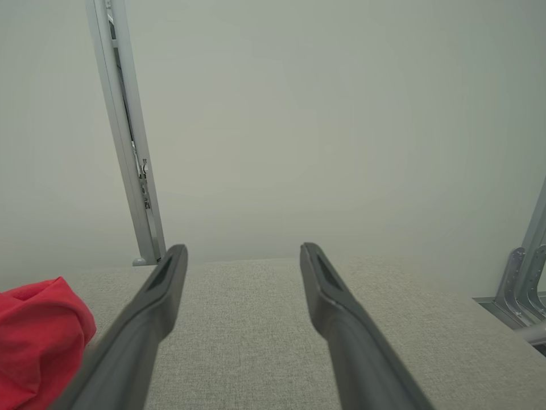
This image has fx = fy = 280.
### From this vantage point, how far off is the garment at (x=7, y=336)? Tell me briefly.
Depth: 5.9 inches.

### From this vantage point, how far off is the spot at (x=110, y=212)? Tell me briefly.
Depth: 26.4 inches.

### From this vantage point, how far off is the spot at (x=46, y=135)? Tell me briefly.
Depth: 23.3 inches.

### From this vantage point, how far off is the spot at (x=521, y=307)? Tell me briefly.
Depth: 33.0 inches.

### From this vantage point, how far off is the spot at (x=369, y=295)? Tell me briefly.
Depth: 14.9 inches.

